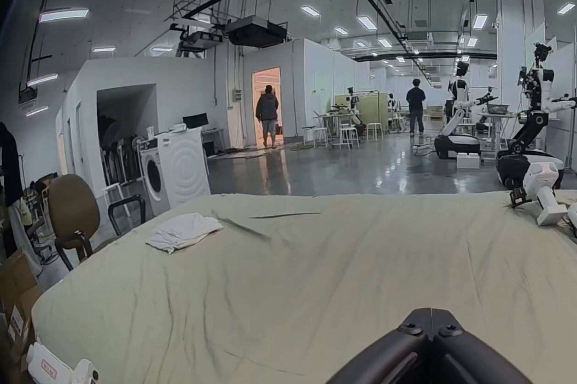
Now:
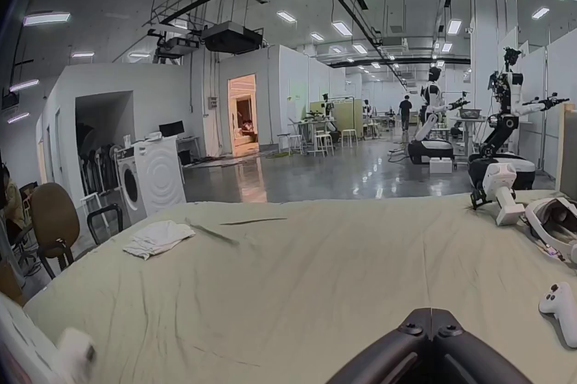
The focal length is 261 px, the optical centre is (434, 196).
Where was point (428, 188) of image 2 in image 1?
[454, 184]
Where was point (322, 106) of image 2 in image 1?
[346, 99]
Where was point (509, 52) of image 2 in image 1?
[539, 48]
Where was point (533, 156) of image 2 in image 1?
[560, 153]
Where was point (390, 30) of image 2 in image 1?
[415, 24]
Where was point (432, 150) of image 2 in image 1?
[459, 145]
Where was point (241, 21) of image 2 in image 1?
[264, 15]
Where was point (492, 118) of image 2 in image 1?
[522, 114]
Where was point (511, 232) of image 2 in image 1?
[553, 232]
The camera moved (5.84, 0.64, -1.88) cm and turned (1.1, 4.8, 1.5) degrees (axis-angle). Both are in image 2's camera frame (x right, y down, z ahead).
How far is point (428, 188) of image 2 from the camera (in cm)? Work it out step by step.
In image 1: (454, 184)
Lens distortion: small
With the camera's turn undone = (454, 184) rotated by (-1.1, -4.8, -1.5) degrees = (432, 189)
Parallax in x = 432 − 428 = 4 px, too small to triangulate
Depth by eye ≈ 285.1 cm
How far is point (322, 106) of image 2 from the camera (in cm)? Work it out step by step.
In image 1: (346, 99)
Lens distortion: too large to triangulate
Depth by eye ≈ 637.5 cm
